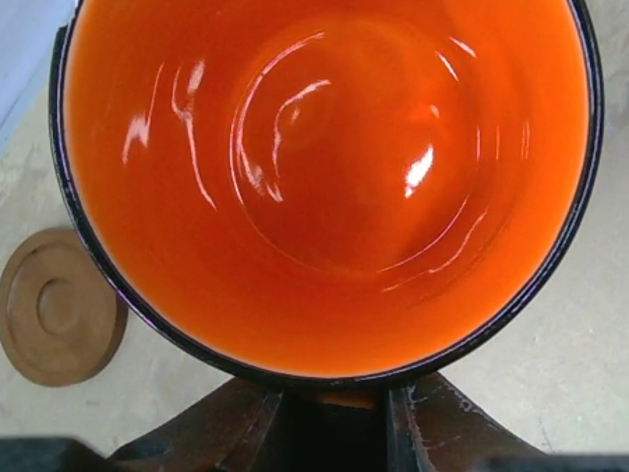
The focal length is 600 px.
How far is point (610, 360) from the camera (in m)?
0.303
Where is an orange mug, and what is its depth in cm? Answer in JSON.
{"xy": [325, 101], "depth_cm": 14.0}
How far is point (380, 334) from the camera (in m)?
0.108
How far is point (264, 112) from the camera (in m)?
0.140
